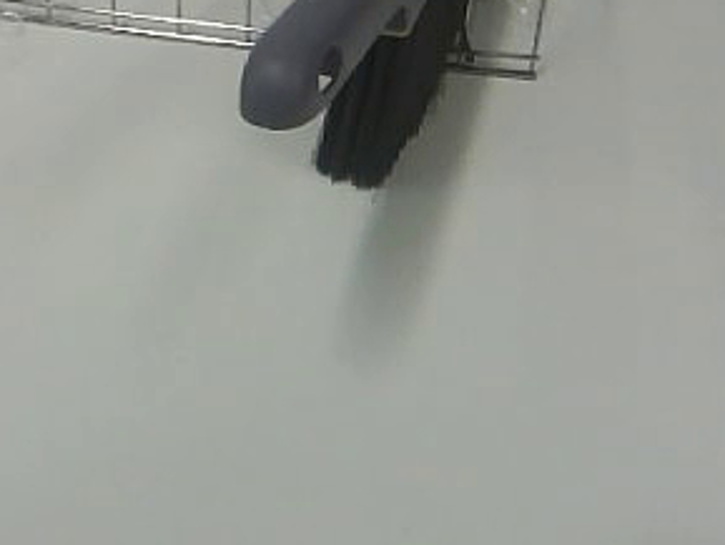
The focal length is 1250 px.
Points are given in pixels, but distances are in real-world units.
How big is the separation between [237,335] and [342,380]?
0.048 meters

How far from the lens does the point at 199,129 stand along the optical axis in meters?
0.604

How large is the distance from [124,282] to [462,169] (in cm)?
17.0

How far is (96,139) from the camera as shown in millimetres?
592

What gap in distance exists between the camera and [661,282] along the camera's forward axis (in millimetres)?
547

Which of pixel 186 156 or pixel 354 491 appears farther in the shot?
pixel 186 156

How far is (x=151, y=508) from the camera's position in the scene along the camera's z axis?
44.1 cm

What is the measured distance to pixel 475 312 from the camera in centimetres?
52.6

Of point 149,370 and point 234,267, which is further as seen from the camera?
point 234,267

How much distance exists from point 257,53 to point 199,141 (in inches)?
7.21

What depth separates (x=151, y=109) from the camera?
613 mm

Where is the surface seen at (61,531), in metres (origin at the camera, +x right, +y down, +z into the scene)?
(-0.106, 0.091, 0.431)

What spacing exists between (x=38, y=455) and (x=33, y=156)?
17.9cm

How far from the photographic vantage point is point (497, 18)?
2.252ft

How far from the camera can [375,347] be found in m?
0.507

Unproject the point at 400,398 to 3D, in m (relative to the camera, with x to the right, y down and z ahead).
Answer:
(0.014, 0.049, 0.489)

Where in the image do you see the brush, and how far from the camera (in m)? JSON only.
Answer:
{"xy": [385, 1], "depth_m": 0.486}

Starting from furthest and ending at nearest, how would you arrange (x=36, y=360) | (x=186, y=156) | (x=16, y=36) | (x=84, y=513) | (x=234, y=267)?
(x=16, y=36)
(x=186, y=156)
(x=234, y=267)
(x=36, y=360)
(x=84, y=513)
